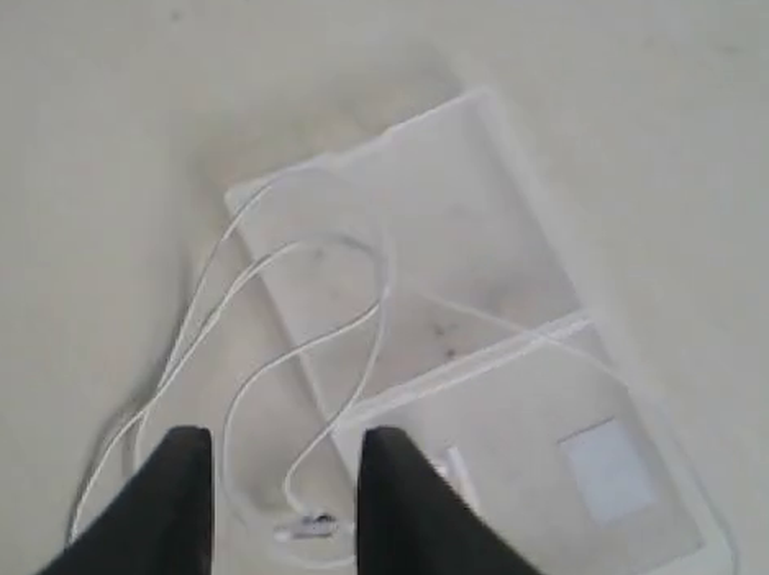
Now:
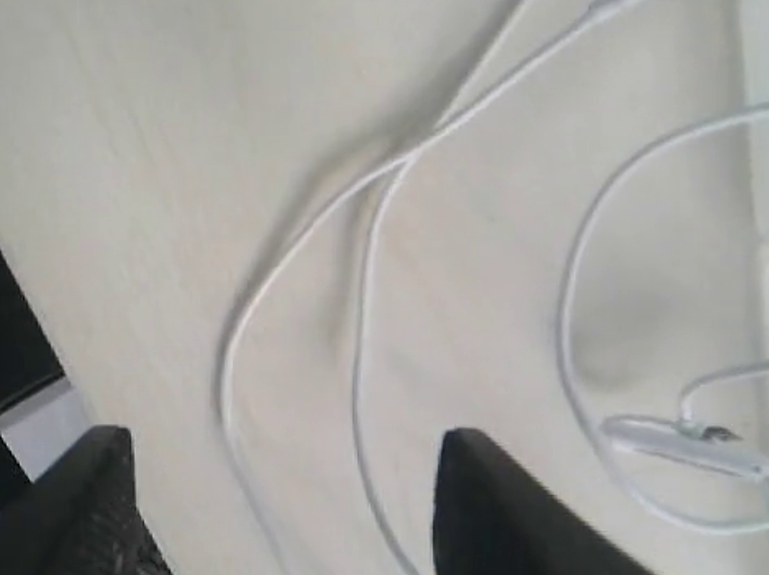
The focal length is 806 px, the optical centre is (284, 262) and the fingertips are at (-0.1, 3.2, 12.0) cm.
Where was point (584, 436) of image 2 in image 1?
[262, 539]
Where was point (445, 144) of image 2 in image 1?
[163, 398]
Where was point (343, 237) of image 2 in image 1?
[122, 458]
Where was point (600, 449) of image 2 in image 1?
[272, 544]
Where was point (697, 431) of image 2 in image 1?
[312, 518]
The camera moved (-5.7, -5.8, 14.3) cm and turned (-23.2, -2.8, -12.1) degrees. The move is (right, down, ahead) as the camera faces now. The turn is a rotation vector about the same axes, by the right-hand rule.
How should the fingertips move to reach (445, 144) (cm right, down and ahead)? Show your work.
Same point in image 1: (163, 398)
Lens distortion: small
With the camera's turn undone = (163, 398) rotated by (23.2, 2.8, 12.1) degrees = (210, 44)
Parallax in x = 210 - 445 = -235 px
Pixels from centre = 210 - 284 = -74 px
Depth = (focal length * move right - pixels from centre * move ahead) / parallax = (806 * (-5.7) - (-74) * 14.3) / (-235) = (-4594.2 - (-1058.2)) / (-235) = -3536 / (-235) = 15.0 cm
Right of the camera = (x - centre x) * depth / focal length = (445 - 284) * 15.0 / 806 = 3.0 cm
Down from the camera = (y - centre y) * depth / focal length = (144 - 262) * 15.0 / 806 = -2.2 cm
Offset = (right, down, depth) - fingertips = (3.0, -2.2, 15.0) - (-0.1, 3.2, 12.0) = (3.1, -5.4, 3.0) cm
Is that point where the fingertips would close? no
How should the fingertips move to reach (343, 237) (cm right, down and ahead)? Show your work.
Same point in image 1: (122, 458)
Lens distortion: small
With the camera's turn undone = (122, 458) rotated by (23.2, 2.8, 12.1) degrees = (161, 95)
Parallax in x = 161 - 343 = -182 px
Pixels from centre = 161 - 284 = -123 px
Depth = (focal length * move right - pixels from centre * move ahead) / parallax = (806 * (-5.7) - (-123) * 14.3) / (-182) = (-4594.2 - (-1758.9)) / (-182) = -2835.3 / (-182) = 15.6 cm
Right of the camera = (x - centre x) * depth / focal length = (343 - 284) * 15.6 / 806 = 1.1 cm
Down from the camera = (y - centre y) * depth / focal length = (237 - 262) * 15.6 / 806 = -0.5 cm
Offset = (right, down, depth) - fingertips = (1.1, -0.5, 15.6) - (-0.1, 3.2, 12.0) = (1.2, -3.7, 3.6) cm
Is that point where the fingertips would close? no
